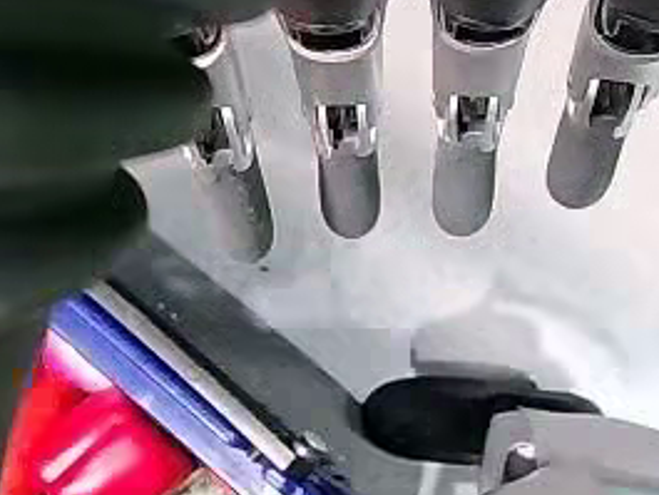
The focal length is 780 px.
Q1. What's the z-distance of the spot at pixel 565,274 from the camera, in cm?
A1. That's 60.1 centimetres.

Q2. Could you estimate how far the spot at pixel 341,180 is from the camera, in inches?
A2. It's about 7.0 inches away.

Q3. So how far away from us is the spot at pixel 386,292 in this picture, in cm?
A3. 62.9 centimetres.

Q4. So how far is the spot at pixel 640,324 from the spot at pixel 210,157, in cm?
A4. Best guess: 49.8 centimetres.

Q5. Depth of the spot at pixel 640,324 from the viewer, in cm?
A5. 58.7 centimetres from the camera.

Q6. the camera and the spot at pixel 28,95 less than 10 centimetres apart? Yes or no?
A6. yes

